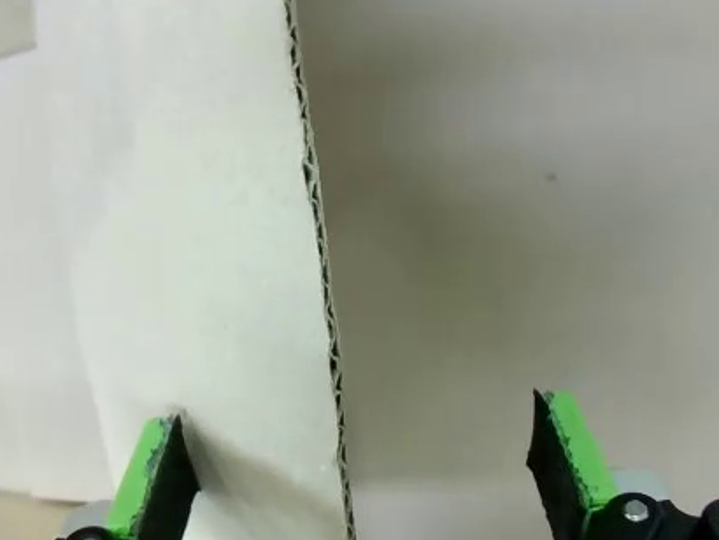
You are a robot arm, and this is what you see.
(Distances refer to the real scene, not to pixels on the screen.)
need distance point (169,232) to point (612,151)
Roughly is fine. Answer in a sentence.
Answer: The estimated distance from point (612,151) to point (169,232) is 197 millimeters.
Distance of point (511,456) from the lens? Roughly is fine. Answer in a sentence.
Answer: Seen from the camera, point (511,456) lies at a depth of 289 millimeters.
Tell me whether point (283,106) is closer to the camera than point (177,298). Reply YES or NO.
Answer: YES
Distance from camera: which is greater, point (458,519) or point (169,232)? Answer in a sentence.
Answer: Between point (458,519) and point (169,232), the one lying at greater depth is point (458,519).
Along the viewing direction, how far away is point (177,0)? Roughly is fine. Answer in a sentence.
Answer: Point (177,0) appears at a camera distance of 126 millimeters.
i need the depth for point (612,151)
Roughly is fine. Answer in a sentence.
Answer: The camera's distance to point (612,151) comes out to 258 millimeters.
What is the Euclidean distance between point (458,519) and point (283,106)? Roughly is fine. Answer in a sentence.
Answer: A string stretched from point (458,519) to point (283,106) would measure 246 millimeters.
